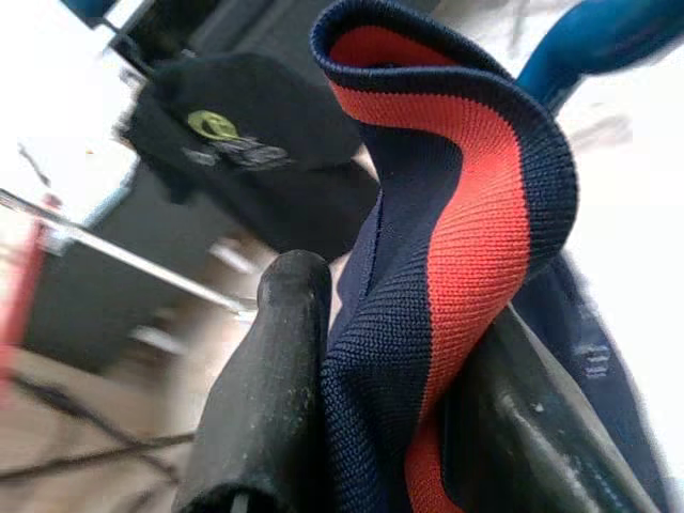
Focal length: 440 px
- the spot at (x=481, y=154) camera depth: 2.4in
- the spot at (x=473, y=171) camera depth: 2.5in
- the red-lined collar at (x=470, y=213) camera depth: 2.3in
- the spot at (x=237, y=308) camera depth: 36.6in
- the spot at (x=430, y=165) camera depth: 2.8in
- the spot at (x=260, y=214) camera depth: 35.4in
